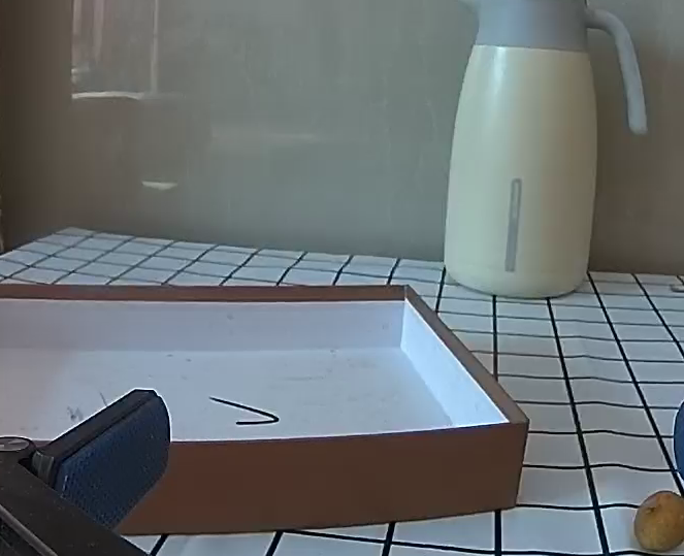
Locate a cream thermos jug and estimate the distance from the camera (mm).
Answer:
(521, 145), 639 mm

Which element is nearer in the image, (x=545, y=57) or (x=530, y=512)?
(x=530, y=512)

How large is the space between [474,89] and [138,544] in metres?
0.49

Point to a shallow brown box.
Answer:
(178, 465)

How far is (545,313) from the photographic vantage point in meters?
0.64

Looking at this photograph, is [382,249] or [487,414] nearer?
[487,414]

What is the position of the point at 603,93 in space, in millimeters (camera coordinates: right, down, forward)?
(265, -187, 741)

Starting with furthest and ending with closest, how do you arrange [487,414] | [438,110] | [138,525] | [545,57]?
1. [438,110]
2. [545,57]
3. [487,414]
4. [138,525]

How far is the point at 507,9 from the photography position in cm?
63.0

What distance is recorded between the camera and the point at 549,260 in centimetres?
66.3

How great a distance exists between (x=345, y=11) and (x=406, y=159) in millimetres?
169

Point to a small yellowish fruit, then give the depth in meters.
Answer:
(663, 522), 0.305 meters

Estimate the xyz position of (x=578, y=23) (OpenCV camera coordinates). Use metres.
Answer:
(0.205, -0.223, 0.629)

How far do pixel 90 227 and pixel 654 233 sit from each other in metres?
0.64

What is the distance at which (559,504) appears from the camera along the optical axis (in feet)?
1.17

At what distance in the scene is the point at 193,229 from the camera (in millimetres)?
860

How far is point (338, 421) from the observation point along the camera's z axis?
439 millimetres

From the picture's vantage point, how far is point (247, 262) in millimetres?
760

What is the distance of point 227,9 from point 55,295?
42.6 centimetres

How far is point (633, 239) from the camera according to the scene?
2.531 ft
